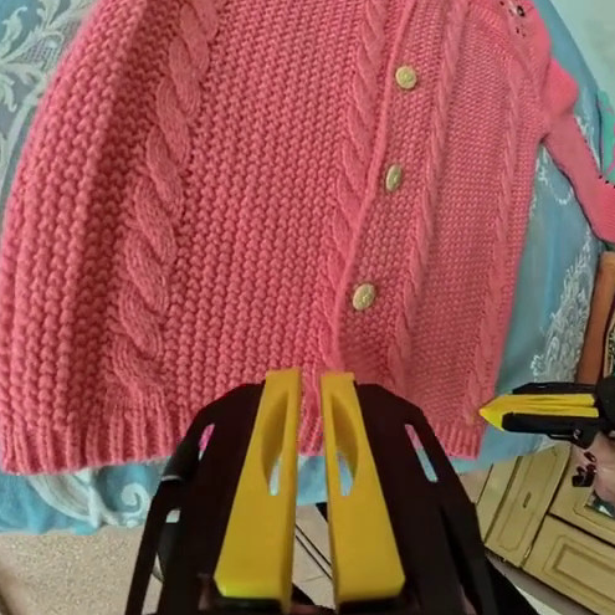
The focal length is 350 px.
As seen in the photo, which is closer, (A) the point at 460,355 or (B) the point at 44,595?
(A) the point at 460,355

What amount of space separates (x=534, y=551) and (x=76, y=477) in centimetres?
231.7

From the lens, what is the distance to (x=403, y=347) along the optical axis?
30.9 centimetres

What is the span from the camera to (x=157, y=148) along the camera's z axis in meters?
0.188

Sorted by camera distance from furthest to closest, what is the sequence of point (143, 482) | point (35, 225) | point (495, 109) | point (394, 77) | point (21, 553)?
point (21, 553)
point (495, 109)
point (394, 77)
point (143, 482)
point (35, 225)

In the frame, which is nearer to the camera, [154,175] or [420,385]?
[154,175]

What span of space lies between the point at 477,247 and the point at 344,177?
202 millimetres

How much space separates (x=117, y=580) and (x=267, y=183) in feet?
3.698

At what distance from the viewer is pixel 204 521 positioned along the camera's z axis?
0.065 m

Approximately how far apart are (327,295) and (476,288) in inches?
8.54

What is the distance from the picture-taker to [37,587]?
1.948ft

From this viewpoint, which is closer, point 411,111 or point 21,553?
point 411,111

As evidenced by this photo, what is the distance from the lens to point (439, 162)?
0.320 m

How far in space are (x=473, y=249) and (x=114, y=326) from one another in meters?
0.362

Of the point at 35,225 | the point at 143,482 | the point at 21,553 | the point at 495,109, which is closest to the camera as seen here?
the point at 35,225

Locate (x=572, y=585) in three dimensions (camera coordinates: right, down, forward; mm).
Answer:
(1528, 1454, 1180)

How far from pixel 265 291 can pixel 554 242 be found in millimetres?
570

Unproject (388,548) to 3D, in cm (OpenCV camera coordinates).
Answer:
(1.7, 4.9, 5.9)

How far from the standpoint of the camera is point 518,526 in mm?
1559

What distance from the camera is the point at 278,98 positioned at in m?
0.234

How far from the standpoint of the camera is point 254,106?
0.226 m

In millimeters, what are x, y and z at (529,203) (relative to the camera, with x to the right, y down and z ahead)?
(312, -164, 440)

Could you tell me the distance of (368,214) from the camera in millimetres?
272
